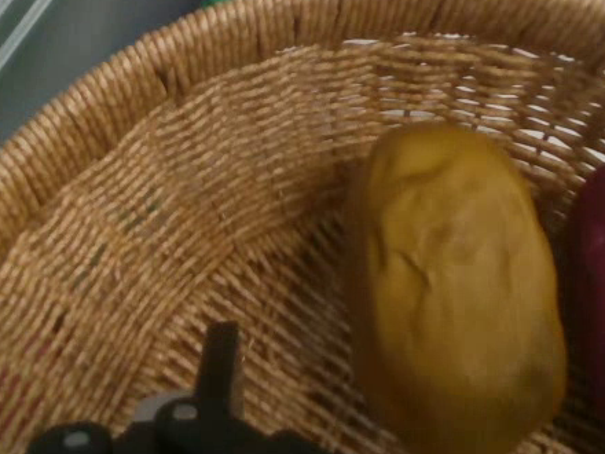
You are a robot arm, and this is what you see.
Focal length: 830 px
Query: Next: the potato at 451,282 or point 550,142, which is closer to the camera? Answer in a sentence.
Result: From the camera's viewpoint, the closer of the potato at 451,282 and point 550,142 is the potato at 451,282.
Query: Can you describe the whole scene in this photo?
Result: The camera looks down into a woven brown basket. A lumpy yellowish-brown item that looks like a potato sits on the right side, with part of a dark purplish-red object at the right edge. Dark gripper parts show at the bottom left.
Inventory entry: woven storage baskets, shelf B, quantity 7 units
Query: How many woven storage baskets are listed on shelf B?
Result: There are 7 units listed on shelf B.
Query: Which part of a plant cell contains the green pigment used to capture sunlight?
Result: The chloroplast
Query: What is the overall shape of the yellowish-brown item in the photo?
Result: A rounded, lumpy oblong
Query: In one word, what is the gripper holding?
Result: Nothing
